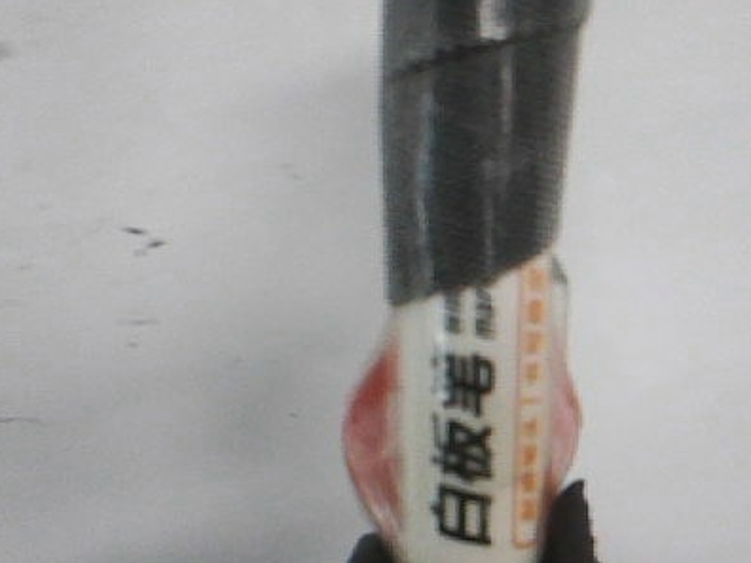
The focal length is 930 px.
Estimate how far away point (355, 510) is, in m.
0.243
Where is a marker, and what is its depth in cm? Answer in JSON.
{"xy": [461, 425], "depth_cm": 9.4}
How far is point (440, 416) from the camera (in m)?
0.094
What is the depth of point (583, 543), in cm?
10.7
